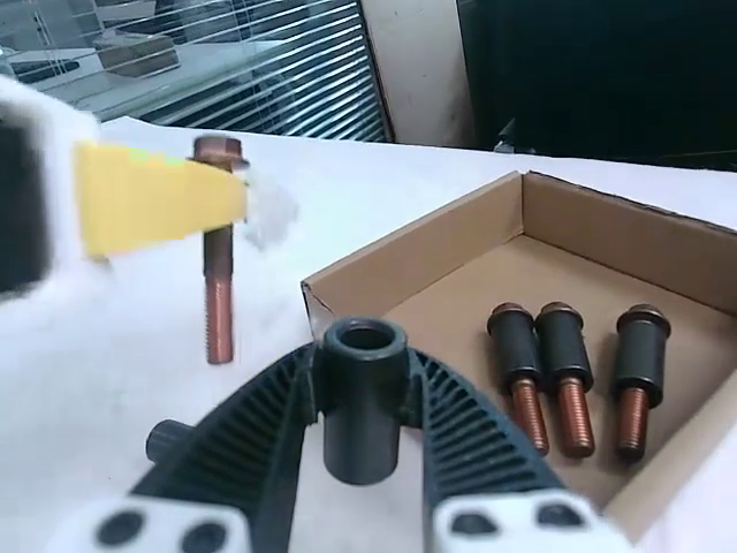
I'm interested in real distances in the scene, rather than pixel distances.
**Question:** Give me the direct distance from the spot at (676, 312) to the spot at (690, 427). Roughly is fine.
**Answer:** 109 millimeters

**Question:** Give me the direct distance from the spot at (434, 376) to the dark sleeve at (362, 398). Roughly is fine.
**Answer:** 17 millimeters

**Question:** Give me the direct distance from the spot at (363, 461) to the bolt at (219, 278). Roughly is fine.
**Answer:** 77 millimeters

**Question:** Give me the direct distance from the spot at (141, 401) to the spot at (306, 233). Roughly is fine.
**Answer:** 157 millimeters

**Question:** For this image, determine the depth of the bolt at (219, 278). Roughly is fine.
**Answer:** 165 millimeters

